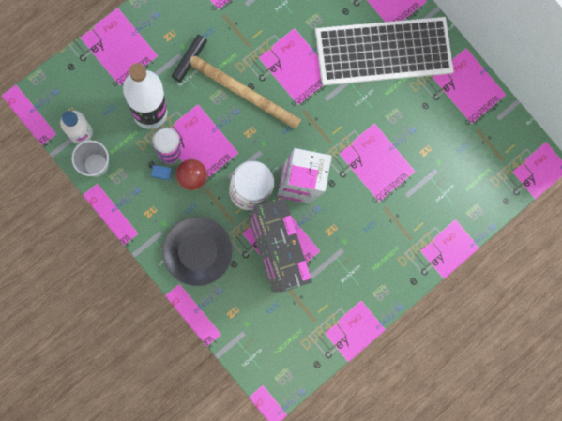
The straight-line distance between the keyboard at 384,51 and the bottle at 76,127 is 70 cm.
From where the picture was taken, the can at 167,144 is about 144 cm away.
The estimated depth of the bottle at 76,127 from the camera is 144 cm.
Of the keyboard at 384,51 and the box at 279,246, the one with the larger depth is the keyboard.
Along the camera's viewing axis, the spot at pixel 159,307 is 246 cm out.
